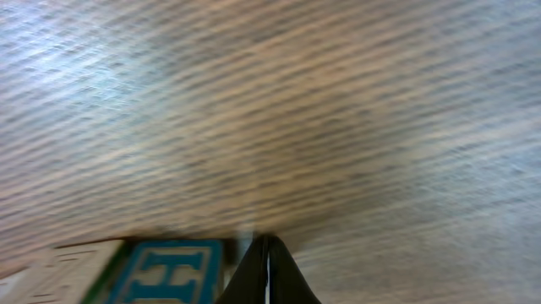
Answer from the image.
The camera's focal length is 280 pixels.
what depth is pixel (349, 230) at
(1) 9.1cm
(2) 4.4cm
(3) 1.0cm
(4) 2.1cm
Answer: (1)
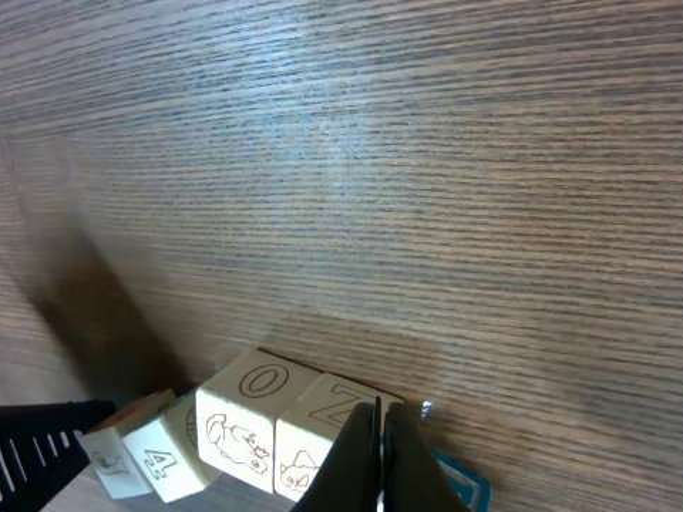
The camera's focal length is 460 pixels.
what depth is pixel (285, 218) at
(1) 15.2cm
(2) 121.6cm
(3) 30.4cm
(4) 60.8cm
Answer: (1)
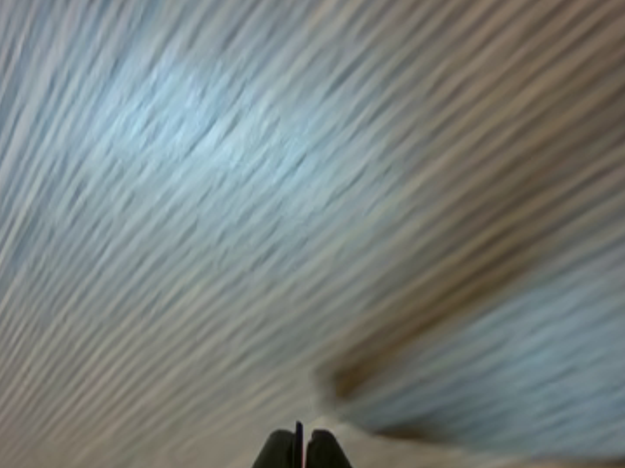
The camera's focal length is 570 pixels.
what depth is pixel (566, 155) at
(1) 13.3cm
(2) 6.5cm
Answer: (2)
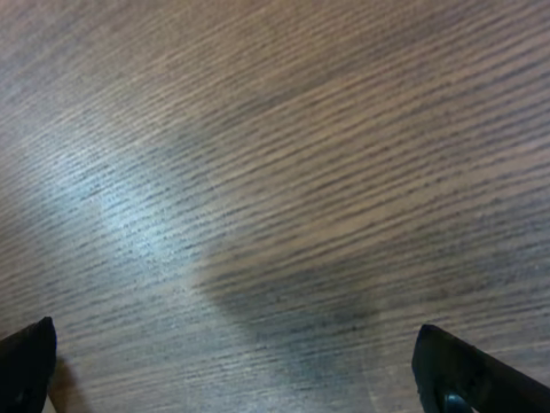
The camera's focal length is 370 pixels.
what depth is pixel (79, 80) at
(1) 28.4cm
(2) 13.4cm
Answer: (2)
